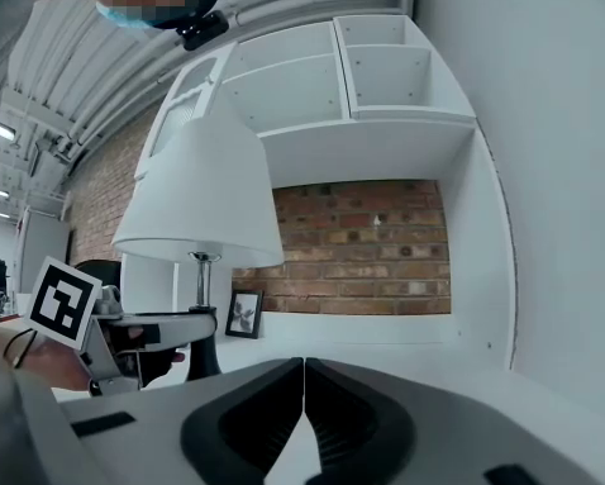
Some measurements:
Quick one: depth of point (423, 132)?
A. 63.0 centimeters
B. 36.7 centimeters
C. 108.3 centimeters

B

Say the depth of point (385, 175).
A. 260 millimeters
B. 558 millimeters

B

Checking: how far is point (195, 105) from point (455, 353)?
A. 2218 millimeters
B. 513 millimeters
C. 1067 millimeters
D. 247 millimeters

C

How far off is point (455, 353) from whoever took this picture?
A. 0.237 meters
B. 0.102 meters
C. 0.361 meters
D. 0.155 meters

C

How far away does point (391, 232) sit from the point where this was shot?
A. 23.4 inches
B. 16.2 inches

A

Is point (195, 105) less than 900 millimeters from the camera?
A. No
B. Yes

B

